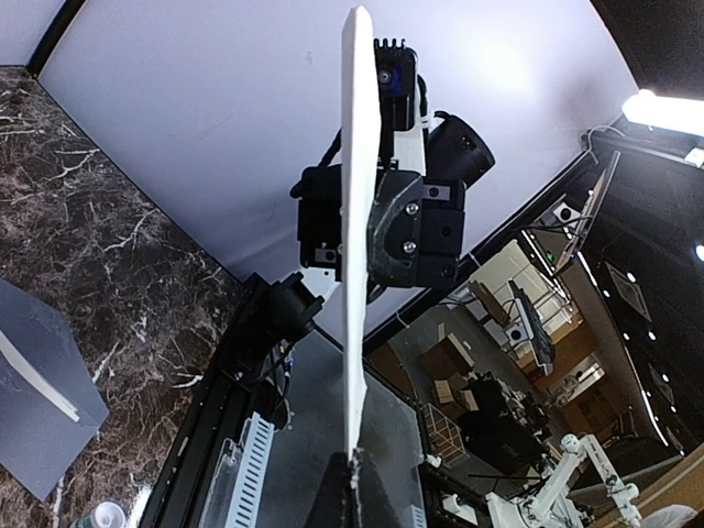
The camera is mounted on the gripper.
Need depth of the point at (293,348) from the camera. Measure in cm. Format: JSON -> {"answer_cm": 68.5}
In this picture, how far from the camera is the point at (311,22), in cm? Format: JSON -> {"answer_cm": 58.8}
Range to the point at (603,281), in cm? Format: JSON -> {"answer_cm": 471.5}
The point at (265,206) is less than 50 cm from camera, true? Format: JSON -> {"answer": false}
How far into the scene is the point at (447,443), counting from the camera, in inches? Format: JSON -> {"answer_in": 100.5}
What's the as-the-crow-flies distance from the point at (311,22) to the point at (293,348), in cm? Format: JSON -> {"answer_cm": 60.3}
